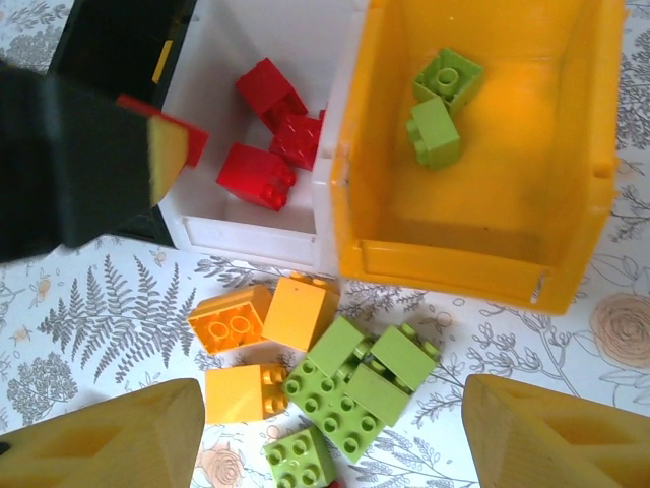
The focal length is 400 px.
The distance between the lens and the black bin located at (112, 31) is 32.3 centimeters.
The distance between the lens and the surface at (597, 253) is 22.3 centimeters.
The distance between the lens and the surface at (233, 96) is 29.3 centimeters.
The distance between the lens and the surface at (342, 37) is 27.5 centimeters.
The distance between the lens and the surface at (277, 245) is 24.2 centimeters.
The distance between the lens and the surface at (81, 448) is 6.9 centimeters.
